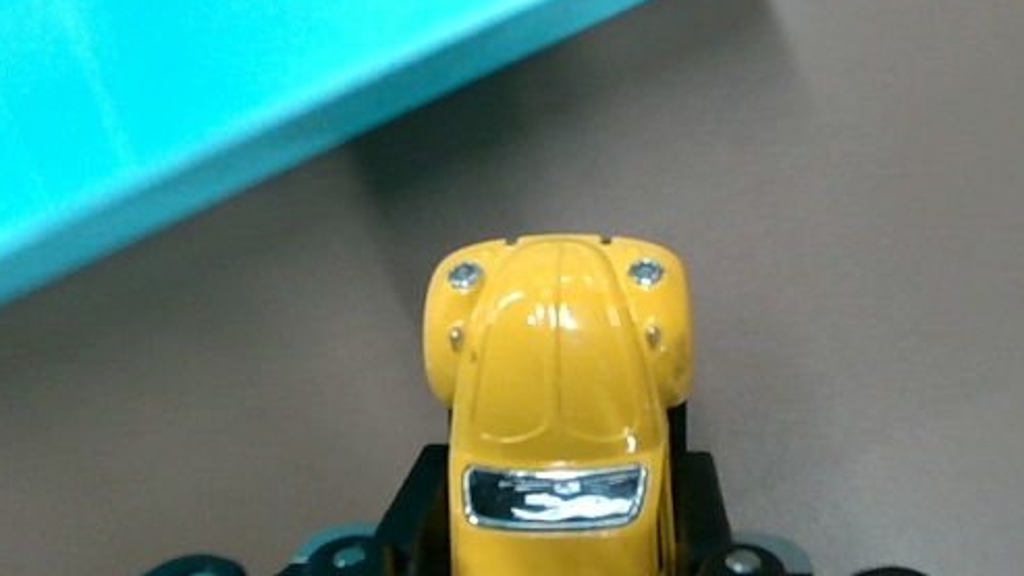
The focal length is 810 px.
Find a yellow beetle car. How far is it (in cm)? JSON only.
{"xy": [557, 339], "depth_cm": 13.2}
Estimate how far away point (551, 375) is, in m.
0.131
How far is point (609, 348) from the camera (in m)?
0.132
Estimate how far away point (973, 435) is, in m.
0.271
